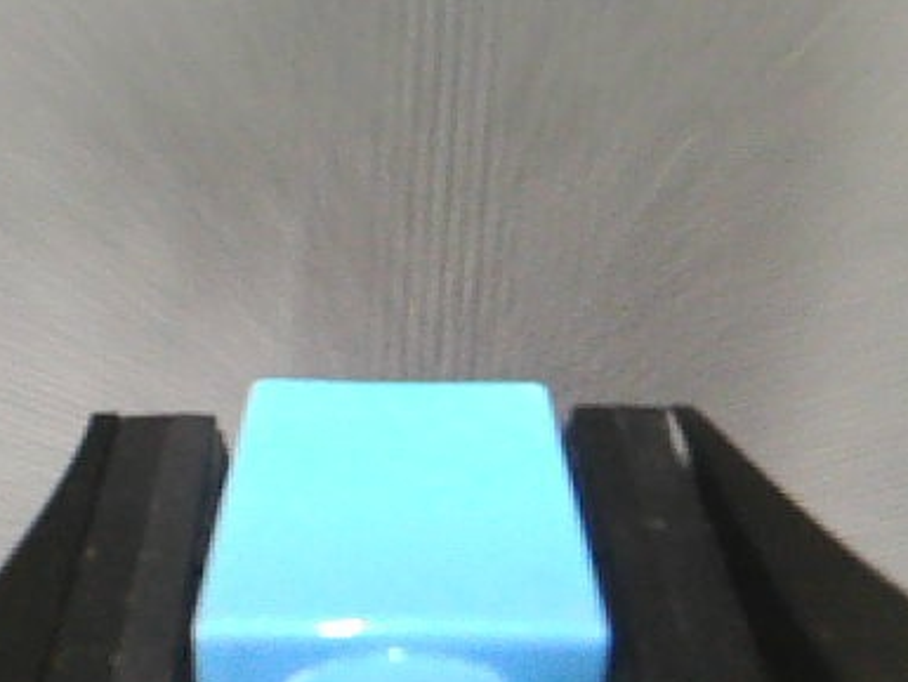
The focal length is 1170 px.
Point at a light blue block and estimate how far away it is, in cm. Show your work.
Position in the image: (402, 610)
Edges: (204, 584), (595, 584)
Size in pixels = 595 - 204 = 391 px
Physical size ≈ 2.8 cm
Distance = focal length * physical size / size in pixels = 1170 * 2.8 / 391 = 8.4 cm
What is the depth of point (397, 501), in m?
0.092
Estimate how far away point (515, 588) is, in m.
0.084
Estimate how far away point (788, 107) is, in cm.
17.2
